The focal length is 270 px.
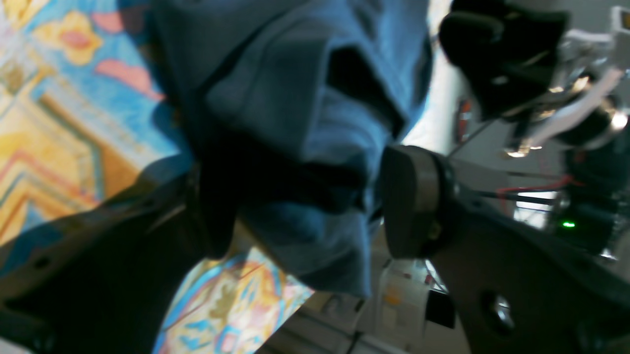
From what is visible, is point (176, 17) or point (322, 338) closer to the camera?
point (176, 17)

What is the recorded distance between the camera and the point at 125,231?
61 millimetres

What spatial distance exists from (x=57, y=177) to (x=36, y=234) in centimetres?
1.6

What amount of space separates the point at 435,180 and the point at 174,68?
9.1 cm

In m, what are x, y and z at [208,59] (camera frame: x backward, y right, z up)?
(-0.082, -0.034, 0.037)

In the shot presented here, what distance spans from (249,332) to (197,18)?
15.0 centimetres

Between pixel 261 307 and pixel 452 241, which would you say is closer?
pixel 452 241

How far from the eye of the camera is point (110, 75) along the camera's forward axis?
78 millimetres

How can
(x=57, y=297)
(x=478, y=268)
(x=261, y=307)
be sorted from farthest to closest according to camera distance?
(x=261, y=307) → (x=478, y=268) → (x=57, y=297)

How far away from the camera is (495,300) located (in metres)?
0.066

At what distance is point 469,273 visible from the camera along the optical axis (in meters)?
0.072

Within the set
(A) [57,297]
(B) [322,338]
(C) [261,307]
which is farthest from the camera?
(B) [322,338]

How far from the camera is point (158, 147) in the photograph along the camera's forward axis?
0.093m

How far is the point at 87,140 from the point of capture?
7.6 cm

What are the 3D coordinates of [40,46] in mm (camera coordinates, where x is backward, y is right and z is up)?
(-65, -69, 33)

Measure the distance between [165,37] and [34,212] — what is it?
0.206ft

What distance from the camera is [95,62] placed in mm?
75

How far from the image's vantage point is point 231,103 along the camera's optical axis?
3.33 inches

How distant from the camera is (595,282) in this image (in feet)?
0.162

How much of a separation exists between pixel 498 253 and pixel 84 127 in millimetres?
115

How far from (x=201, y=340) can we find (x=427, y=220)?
11.4cm

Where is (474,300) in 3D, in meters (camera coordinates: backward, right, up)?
(-0.072, 0.042, -0.033)

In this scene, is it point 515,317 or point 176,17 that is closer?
point 515,317
